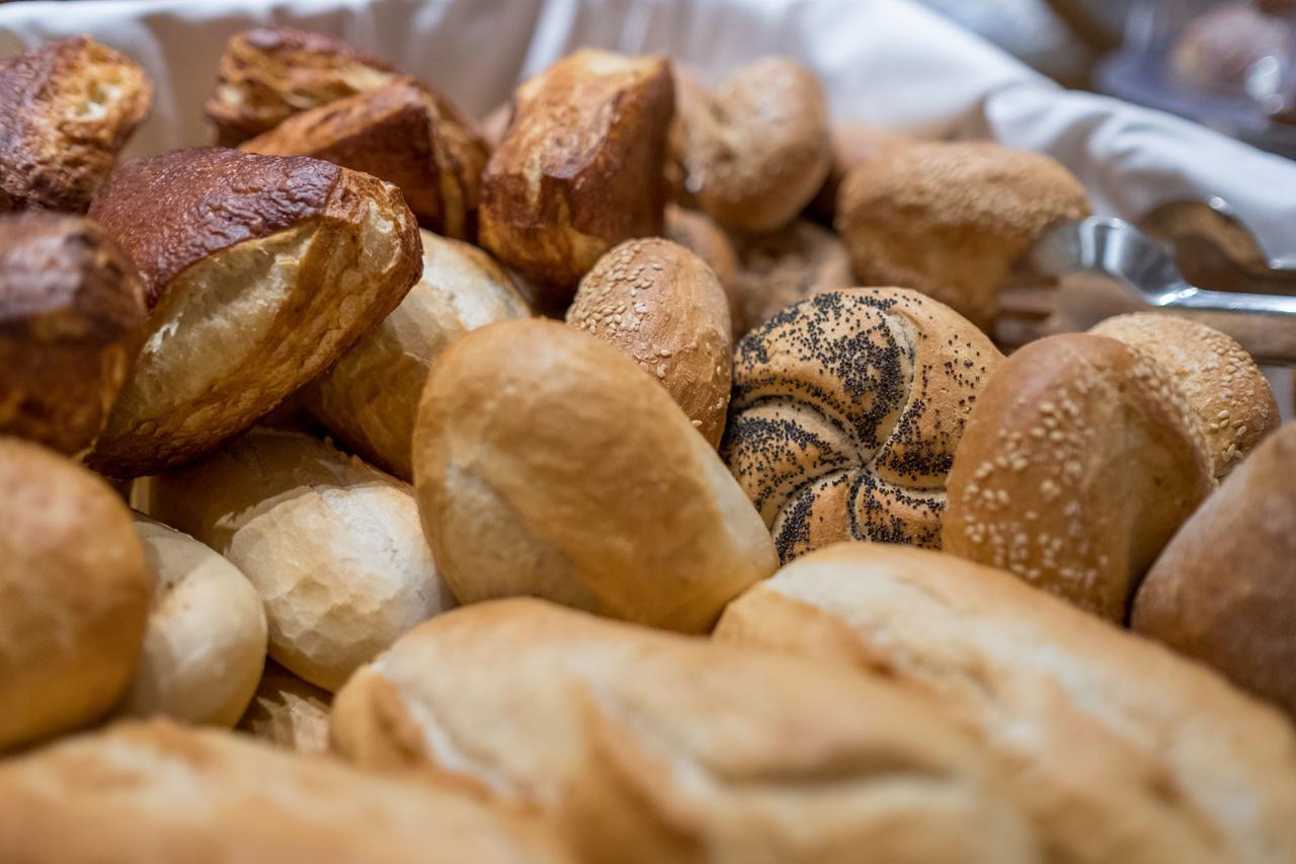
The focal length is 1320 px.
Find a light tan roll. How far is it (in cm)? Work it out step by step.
Location: (411, 350)
Endpoints: (341, 439), (486, 254)
Span in the image = sqrt((486 - 341)**2 + (439 - 254)**2) = 235 px
True span ~ 7.5 cm
Depth = focal length * true span / span in the image = 1320 * 7.5 / 235 = 42.1 cm
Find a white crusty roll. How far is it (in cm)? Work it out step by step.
Location: (577, 481)
Endpoints: (426, 388), (745, 585)
Span in the image = sqrt((745 - 426)**2 + (585 - 388)**2) = 375 px
True span ~ 9.5 cm
Depth = focal length * true span / span in the image = 1320 * 9.5 / 375 = 33.4 cm
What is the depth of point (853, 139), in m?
0.58
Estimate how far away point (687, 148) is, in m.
0.56
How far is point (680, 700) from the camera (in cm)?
27.6
